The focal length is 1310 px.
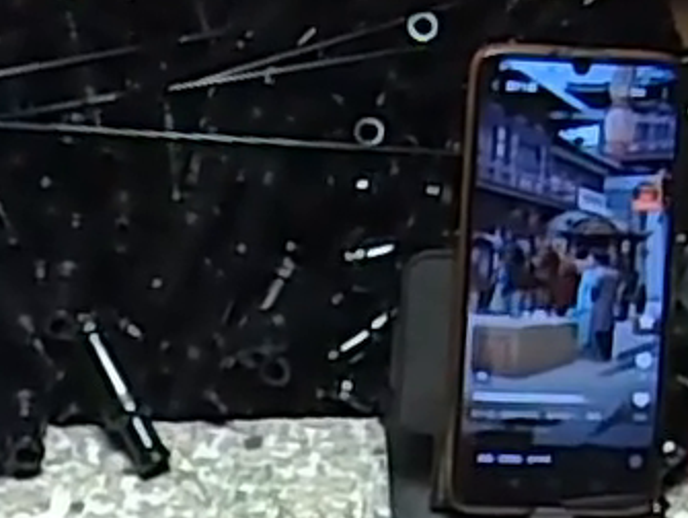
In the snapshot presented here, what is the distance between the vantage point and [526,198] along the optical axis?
0.461 metres

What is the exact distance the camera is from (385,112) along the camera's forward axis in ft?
1.863

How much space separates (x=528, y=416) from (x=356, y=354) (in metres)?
0.095

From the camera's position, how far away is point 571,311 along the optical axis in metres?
0.468

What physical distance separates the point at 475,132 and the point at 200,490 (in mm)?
176

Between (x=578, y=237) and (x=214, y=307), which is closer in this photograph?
(x=578, y=237)

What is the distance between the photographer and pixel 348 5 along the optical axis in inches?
24.55

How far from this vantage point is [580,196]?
18.14 inches

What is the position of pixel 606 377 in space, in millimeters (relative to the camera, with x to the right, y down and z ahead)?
(95, 43, 472)

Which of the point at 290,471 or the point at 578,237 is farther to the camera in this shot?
the point at 290,471

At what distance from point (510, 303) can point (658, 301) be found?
2.12 inches

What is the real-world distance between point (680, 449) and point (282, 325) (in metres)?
0.165

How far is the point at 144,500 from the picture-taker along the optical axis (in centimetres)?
51.0

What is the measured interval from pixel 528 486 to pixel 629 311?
0.073 m

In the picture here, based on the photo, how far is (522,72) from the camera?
452 mm

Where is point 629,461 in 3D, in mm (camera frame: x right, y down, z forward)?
(104, 73, 476)

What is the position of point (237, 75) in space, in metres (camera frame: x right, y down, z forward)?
(-0.047, -0.082, 0.583)

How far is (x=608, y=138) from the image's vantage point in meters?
0.458

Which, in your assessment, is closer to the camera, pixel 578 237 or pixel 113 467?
pixel 578 237

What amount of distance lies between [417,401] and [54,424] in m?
0.158

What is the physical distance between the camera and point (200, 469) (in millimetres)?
523
